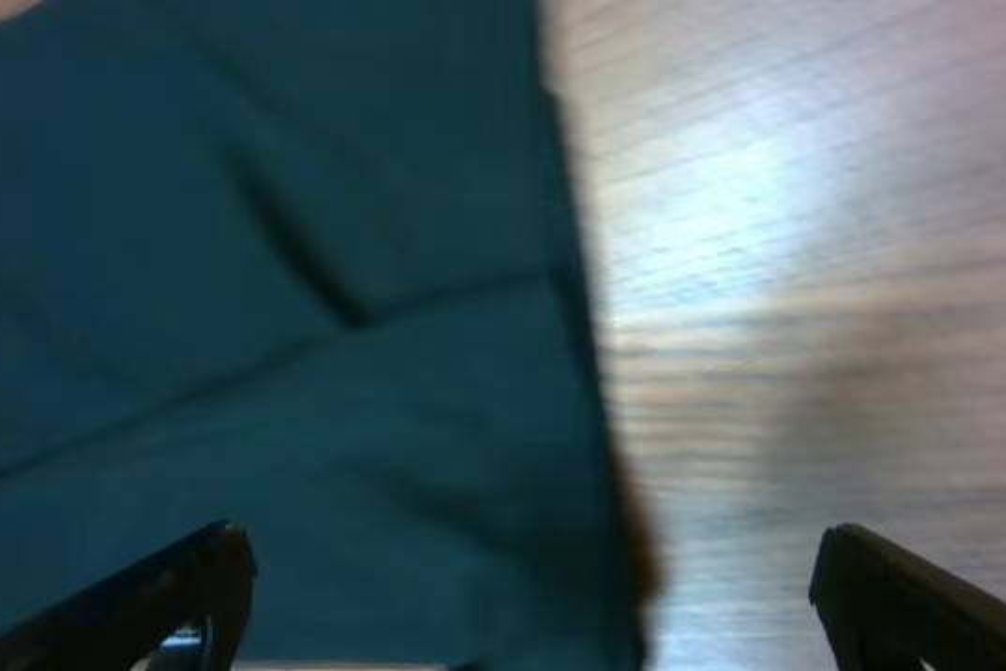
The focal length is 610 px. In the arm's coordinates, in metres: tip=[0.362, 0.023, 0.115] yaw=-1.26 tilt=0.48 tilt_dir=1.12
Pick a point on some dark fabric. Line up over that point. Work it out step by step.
Dark fabric: at (267, 336)
Where the gripper would land: (660, 399)
Error right in the image ≈ -0.176 m
Error up in the image ≈ 0.014 m
Image right, in the arm's axes = (cos(yaw), sin(yaw)) = (cos(-1.26), sin(-1.26)) = (0.306, -0.952)
Image up, in the arm's axes = (-sin(yaw), cos(yaw)) = (0.952, 0.306)
Move = error right × image right + error up × image up = -0.176 × (0.306, -0.952) + 0.014 × (0.952, 0.306) = (-0.041, 0.172) m
Target = tip + move = (0.362, 0.023) + (-0.041, 0.172) = (0.321, 0.195) m
Distance to move = √((-0.041)² + 0.172²) = 0.177 m
Lined up before moving (within 0.02 m)? 0.177 ≥ 0.02, so no
